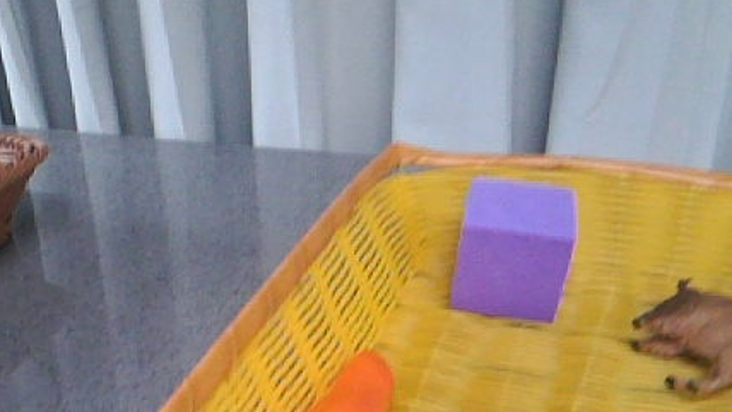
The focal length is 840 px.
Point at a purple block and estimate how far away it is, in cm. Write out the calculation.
Position in the image: (517, 238)
Edge pixels: (505, 315), (527, 184)
Apparent size = √((527 − 505)² + (315 − 184)²) = 133 px
Real size ≈ 7.9 cm
Depth = focal length × real size ÷ apparent size = 840 × 7.9 ÷ 133 = 49.9 cm
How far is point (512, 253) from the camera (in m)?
0.465
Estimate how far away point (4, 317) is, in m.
0.537
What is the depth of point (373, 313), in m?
0.481
